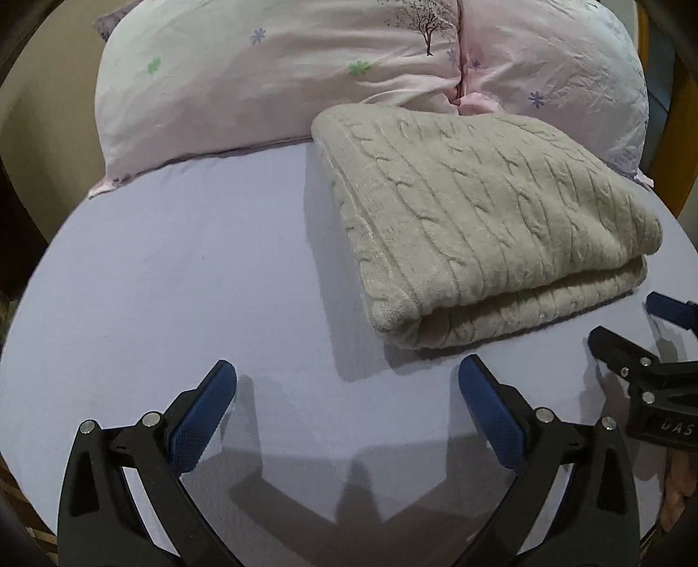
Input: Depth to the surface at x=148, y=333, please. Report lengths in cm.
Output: 14.2 centimeters
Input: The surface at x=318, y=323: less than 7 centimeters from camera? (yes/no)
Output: No
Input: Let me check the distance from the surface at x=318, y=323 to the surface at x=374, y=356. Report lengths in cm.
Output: 3.6 centimeters
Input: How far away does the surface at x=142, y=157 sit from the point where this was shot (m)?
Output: 0.258 meters
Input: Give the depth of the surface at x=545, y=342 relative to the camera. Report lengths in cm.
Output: 12.8 centimeters
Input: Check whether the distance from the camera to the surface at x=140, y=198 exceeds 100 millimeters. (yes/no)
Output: Yes
